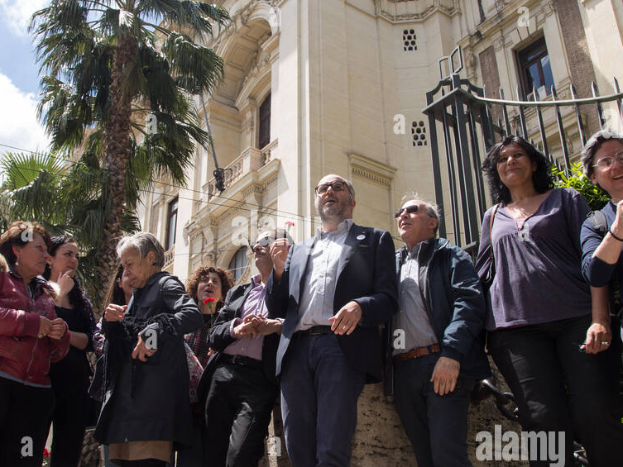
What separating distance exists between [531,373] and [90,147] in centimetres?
1152

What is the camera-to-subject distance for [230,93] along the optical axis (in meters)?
21.7

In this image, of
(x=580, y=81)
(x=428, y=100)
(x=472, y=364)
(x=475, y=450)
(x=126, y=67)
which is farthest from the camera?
(x=580, y=81)

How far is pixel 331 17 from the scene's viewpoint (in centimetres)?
1759

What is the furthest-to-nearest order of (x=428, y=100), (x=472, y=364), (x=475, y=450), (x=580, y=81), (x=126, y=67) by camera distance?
(x=580, y=81) > (x=126, y=67) > (x=428, y=100) > (x=475, y=450) > (x=472, y=364)

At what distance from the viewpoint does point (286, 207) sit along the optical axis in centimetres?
1560

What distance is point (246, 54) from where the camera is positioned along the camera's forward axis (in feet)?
69.0

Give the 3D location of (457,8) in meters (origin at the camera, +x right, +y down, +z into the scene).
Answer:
(4.29, -6.62, 18.99)

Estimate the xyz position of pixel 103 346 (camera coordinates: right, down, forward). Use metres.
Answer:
(-1.27, 0.69, 3.68)

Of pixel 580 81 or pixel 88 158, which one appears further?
pixel 580 81

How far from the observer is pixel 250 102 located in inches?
810

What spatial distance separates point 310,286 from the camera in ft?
11.2

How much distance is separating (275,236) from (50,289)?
147 cm

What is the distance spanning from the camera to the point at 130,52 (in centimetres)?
1203

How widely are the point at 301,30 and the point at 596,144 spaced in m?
15.1

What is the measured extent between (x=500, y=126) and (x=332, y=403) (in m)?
2.83

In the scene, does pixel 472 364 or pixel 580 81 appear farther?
pixel 580 81

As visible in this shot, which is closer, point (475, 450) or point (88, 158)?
point (475, 450)

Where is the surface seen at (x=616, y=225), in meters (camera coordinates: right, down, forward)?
(1.29, -0.03, 2.70)

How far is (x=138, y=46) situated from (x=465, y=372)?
1092 cm

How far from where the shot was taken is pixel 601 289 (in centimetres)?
288

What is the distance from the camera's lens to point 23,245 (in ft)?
12.3

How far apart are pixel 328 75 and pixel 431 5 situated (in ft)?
15.2
